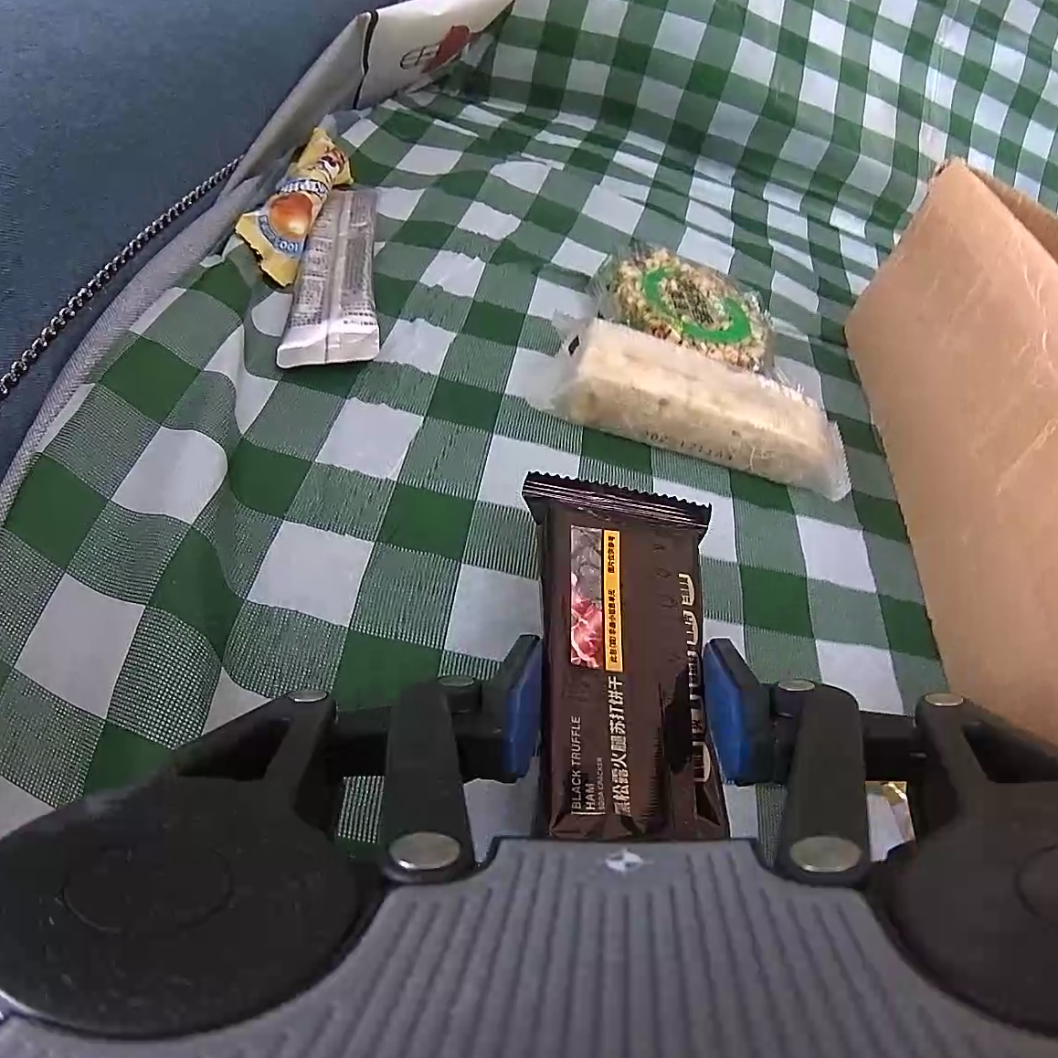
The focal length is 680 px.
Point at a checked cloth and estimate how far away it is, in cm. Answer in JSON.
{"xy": [189, 465], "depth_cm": 17.3}
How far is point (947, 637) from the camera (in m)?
0.246
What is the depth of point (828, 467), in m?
0.276
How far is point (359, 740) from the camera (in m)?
0.086
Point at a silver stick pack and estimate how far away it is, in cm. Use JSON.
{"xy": [333, 280], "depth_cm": 26.3}
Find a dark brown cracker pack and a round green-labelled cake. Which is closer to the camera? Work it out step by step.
Dark brown cracker pack: pixel (624, 664), depth ≈ 14.8 cm
Round green-labelled cake: pixel (682, 308), depth ≈ 30.8 cm
Compare the depths: 14.8 < 30.8
Closer: dark brown cracker pack
